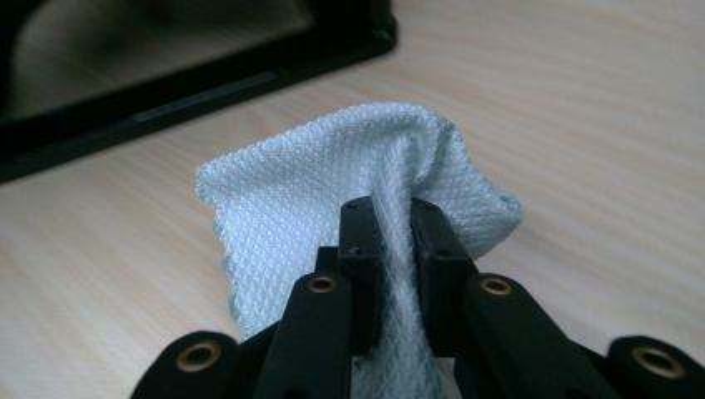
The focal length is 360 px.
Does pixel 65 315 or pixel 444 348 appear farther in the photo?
pixel 65 315

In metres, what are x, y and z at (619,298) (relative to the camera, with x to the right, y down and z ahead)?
(0.099, 0.037, 0.133)

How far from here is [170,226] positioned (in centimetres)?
16.6

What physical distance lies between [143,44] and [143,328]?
0.605 feet

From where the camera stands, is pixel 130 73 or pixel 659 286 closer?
pixel 659 286

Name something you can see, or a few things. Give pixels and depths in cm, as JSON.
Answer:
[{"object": "pale blue cloth", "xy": [316, 200], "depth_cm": 11.1}]

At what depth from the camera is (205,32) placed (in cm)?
23.3

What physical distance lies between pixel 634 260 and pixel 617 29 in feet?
0.461

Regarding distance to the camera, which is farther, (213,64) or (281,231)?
(213,64)

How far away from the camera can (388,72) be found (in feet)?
0.660

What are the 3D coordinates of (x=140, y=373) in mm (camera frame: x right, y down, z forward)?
(-80, 66, 136)

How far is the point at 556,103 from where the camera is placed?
0.589 ft

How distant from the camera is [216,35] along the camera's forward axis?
230mm

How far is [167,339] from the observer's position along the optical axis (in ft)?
0.464

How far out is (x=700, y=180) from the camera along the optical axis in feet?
0.502

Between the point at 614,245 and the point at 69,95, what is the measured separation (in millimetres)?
294

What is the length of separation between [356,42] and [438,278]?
0.174 meters

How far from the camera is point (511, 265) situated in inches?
5.63
